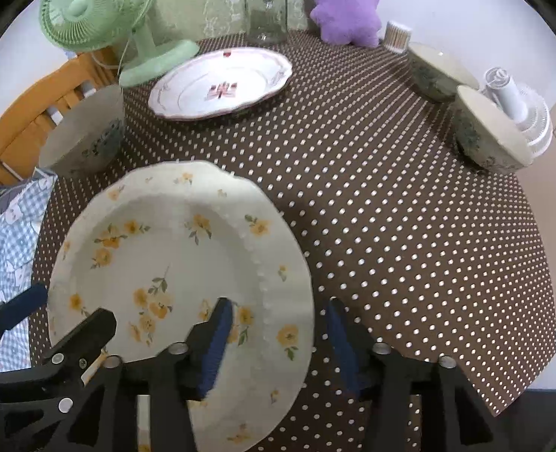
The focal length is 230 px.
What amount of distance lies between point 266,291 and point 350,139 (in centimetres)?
18.1

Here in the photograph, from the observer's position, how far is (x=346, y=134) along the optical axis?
0.731 feet

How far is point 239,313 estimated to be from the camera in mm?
130

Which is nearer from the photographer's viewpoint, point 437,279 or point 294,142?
point 437,279

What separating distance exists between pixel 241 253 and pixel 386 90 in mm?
307

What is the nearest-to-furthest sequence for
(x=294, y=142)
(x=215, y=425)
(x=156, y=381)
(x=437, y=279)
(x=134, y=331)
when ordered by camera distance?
(x=156, y=381), (x=215, y=425), (x=134, y=331), (x=437, y=279), (x=294, y=142)

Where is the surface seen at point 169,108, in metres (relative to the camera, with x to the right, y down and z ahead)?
(-0.122, -0.136, 0.220)

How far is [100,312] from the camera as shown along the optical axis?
0.089 m

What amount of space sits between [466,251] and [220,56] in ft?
1.262

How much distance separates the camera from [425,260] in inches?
6.59

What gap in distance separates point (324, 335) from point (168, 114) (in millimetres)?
249

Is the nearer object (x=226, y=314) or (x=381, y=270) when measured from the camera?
(x=226, y=314)

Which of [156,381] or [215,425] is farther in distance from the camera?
[215,425]

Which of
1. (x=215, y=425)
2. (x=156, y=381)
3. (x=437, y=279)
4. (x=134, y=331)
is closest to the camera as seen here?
(x=156, y=381)

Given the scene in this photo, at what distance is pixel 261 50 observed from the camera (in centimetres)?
25.4

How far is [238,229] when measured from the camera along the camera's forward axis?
13.3 cm

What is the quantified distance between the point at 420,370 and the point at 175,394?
0.083 m

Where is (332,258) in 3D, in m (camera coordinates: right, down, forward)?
(0.041, 0.024, 0.170)

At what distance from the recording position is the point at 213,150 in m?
0.215

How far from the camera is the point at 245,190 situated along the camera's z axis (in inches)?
5.75

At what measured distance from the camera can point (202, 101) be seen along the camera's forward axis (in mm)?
244

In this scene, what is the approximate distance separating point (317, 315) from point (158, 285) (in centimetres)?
11.4

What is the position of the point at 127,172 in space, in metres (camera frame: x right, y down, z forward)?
(-0.165, -0.063, 0.212)
